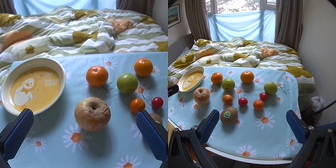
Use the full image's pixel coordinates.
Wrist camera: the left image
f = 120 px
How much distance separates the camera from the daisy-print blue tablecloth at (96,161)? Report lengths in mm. 200 millimetres.
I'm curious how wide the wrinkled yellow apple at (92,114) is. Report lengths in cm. 6.9 centimetres.
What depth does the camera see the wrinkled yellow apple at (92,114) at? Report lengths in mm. 212 millimetres.
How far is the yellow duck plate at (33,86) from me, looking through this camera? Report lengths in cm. 33.0 centimetres.
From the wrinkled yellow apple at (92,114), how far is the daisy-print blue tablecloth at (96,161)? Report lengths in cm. 10.7 centimetres.
